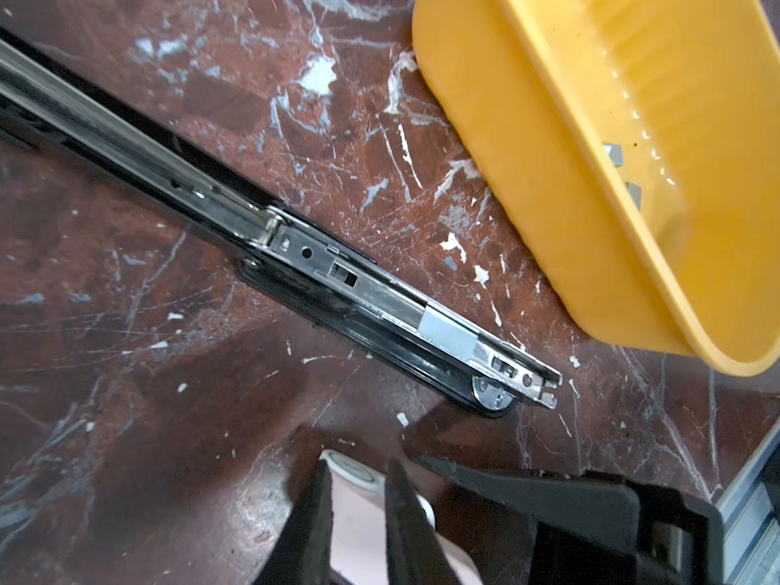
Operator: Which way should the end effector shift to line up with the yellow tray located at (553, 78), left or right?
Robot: Right
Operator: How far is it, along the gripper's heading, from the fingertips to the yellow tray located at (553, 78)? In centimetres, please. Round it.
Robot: 7 centimetres
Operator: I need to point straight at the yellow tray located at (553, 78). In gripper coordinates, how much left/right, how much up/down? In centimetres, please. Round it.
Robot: 7 centimetres right and 10 centimetres up
